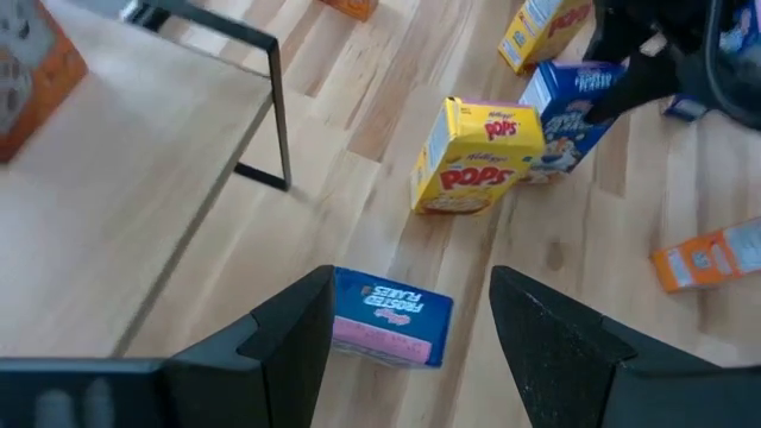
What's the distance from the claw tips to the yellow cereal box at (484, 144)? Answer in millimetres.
190 millimetres

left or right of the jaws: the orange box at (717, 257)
right

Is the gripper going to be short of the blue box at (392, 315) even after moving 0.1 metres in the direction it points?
no

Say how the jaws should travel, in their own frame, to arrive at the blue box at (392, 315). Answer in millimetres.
left by 5 millimetres / down by 68 millimetres / forward by 84 millimetres

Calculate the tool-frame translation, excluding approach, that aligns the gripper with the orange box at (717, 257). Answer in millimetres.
right by 284 millimetres / down by 93 millimetres

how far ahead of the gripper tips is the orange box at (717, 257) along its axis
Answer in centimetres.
20.8 centimetres

